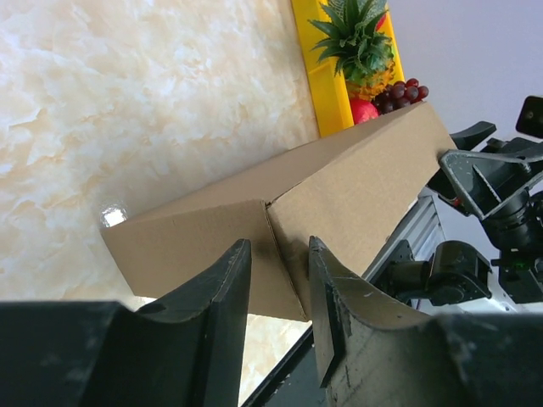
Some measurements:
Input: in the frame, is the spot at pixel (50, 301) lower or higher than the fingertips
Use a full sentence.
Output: The spot at pixel (50, 301) is lower in the frame.
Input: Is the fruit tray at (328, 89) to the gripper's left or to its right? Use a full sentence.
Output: For alignment with the fruit tray, the direction of travel is right.
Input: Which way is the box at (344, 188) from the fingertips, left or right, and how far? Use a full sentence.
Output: Centering the tool tip on the box at (344, 188) calls for a sideways translation of 1.4 inches to the right.
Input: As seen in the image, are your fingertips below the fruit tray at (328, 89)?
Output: Yes.
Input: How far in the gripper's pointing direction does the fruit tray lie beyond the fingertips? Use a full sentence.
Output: The remaining forward travel before the fingers are even with the fruit tray is 13.7 inches.
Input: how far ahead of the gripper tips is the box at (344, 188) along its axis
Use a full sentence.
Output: Along the tool axis, the box at (344, 188) sits beyond the tool tip by 1.8 inches.
